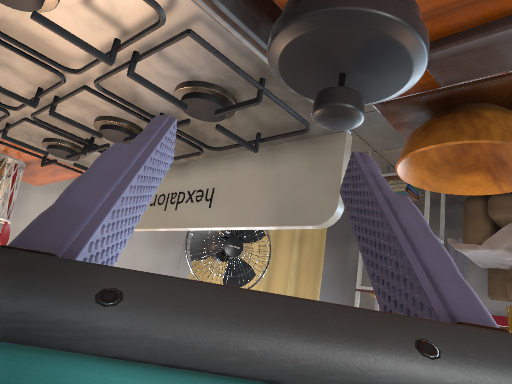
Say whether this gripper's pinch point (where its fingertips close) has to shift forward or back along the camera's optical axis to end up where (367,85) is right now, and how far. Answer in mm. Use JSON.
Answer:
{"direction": "forward", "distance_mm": 51}

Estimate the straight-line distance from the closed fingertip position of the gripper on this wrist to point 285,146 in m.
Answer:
0.468

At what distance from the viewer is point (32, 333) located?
6.1 centimetres

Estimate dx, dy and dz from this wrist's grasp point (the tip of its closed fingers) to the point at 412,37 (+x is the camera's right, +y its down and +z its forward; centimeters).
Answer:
(8.1, -6.5, 0.9)

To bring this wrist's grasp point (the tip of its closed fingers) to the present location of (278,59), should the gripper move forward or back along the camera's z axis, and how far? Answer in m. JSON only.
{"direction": "forward", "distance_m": 0.043}

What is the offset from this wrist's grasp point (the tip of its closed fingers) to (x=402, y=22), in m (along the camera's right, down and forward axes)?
(0.074, -0.070, 0.002)

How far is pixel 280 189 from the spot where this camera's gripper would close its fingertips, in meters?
0.439

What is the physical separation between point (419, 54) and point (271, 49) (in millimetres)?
86

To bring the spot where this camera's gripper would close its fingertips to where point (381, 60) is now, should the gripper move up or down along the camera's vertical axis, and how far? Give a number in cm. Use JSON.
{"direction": "up", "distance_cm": 5.8}

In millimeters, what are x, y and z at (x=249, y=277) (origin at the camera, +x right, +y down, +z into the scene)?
(-26, 339, 1594)

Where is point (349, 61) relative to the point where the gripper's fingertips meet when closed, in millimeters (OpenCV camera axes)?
(53, -59, 30)

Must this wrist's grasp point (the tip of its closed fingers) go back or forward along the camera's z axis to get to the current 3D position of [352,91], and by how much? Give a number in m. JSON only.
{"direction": "forward", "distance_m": 0.023}

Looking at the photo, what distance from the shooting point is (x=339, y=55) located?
0.769 feet

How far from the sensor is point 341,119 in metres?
0.236

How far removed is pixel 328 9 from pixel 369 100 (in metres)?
0.084

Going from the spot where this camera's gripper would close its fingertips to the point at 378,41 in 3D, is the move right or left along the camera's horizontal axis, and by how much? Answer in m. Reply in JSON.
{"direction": "right", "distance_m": 0.064}

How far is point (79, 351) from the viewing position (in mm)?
62

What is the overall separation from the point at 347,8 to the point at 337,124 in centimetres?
6.5

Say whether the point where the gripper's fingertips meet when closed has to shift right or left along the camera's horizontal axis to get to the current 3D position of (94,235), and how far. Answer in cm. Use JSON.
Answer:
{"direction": "left", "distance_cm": 4.5}

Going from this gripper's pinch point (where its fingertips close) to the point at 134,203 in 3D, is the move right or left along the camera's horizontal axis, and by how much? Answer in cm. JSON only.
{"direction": "left", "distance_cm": 4.5}
